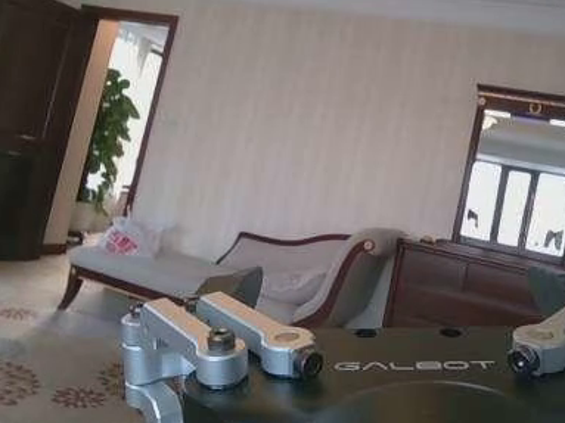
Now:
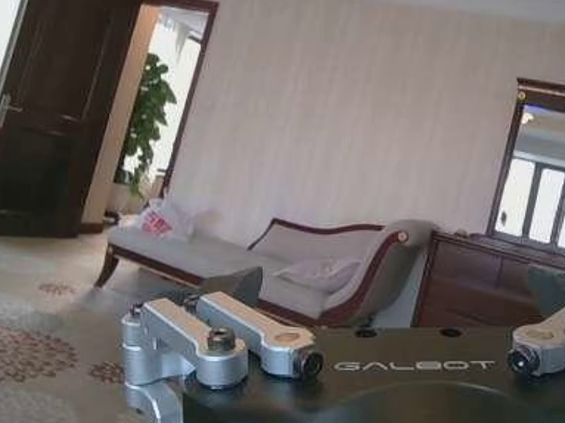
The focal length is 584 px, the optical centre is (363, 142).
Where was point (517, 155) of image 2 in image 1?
[482, 159]
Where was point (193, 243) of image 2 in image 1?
[160, 261]
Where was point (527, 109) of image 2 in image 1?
[488, 114]
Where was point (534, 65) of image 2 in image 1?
[493, 71]
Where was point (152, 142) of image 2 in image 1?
[116, 158]
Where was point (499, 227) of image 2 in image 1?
[465, 232]
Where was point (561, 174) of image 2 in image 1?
[527, 176]
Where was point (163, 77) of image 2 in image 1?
[124, 92]
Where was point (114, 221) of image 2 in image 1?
[78, 241]
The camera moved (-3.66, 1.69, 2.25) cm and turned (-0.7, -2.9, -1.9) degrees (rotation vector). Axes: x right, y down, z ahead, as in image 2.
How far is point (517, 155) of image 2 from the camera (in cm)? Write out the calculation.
Same point in image 1: (482, 159)
Lens distortion: small
Corrected for the turn = (482, 159) rotated by (0.7, 2.9, 1.9) degrees = (513, 156)
Shift in x = 513 − 517 = -4 px, too small to triangulate
Depth by eye ≈ 359.2 cm
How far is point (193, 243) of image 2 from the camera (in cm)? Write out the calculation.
Same point in image 1: (160, 261)
Lens distortion: small
Corrected for the turn = (160, 261) rotated by (0.7, 2.9, 1.9) degrees = (189, 246)
Shift in x = 189 − 193 = -4 px, too small to triangulate
Depth by eye ≈ 370.6 cm
